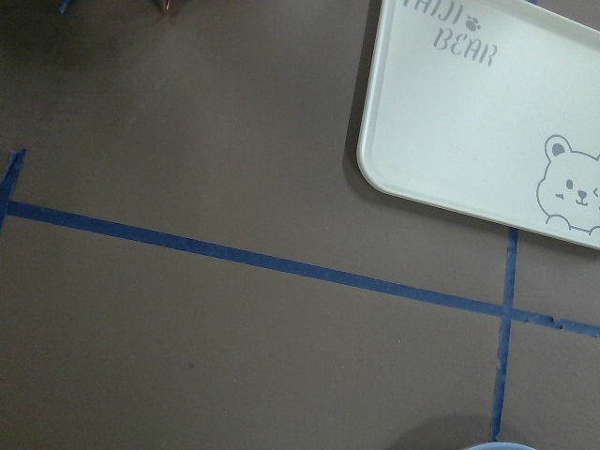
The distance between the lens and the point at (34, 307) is 286 mm.
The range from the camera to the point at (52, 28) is 313 mm.
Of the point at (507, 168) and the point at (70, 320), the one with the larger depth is the point at (507, 168).
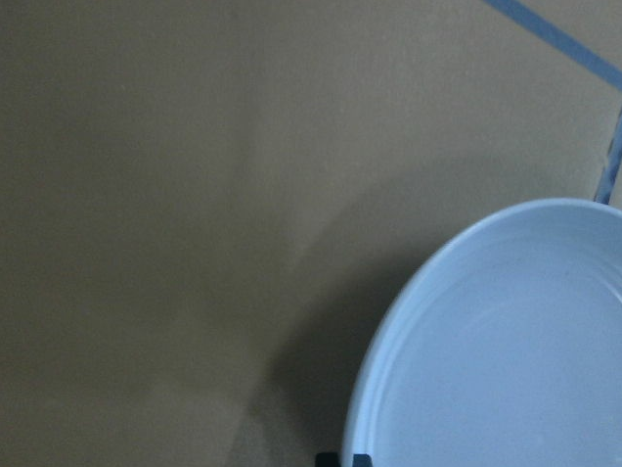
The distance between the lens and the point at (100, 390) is 158 mm.
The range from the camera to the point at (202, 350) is 168 mm.
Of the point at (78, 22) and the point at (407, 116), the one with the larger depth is the point at (407, 116).
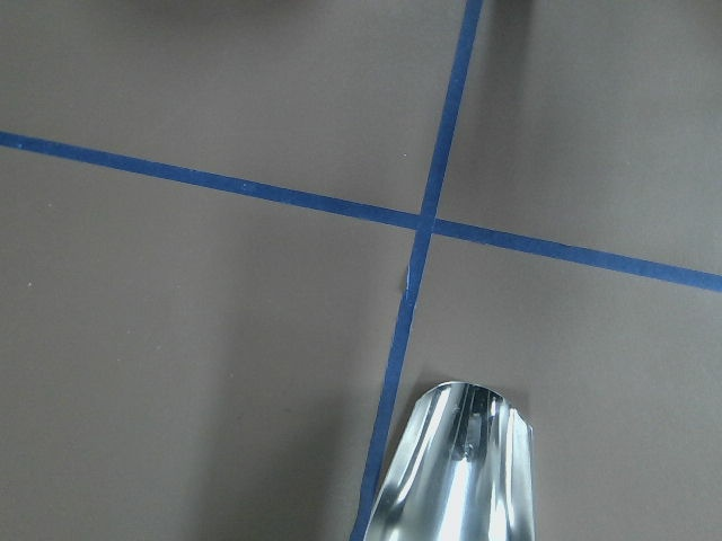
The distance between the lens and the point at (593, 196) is 328 mm.
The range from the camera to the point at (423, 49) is 339 mm.
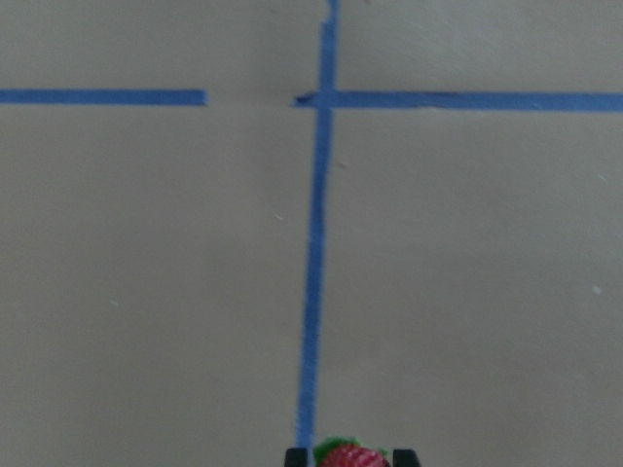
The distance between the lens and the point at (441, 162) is 242 mm.
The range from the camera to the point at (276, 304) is 251 mm.
